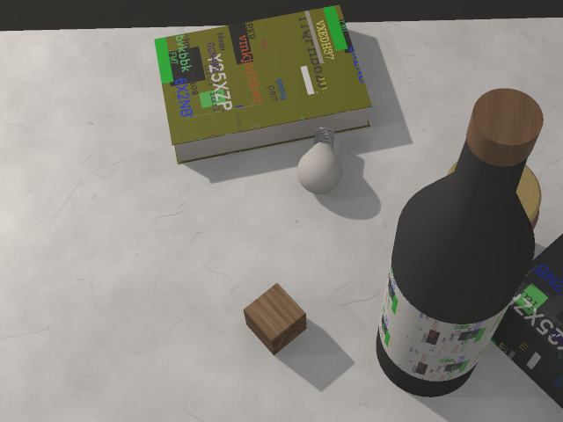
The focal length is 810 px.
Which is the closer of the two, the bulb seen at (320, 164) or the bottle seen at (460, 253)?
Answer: the bottle
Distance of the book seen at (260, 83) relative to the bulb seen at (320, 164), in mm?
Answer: 101 mm
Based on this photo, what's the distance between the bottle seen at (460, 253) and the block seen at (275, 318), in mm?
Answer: 212 mm
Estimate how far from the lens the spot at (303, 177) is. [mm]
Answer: 657 mm
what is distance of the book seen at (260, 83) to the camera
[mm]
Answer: 700 mm
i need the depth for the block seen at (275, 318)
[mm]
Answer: 593 mm
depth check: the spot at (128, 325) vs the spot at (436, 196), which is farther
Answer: the spot at (128, 325)
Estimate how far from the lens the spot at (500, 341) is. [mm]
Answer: 599 mm
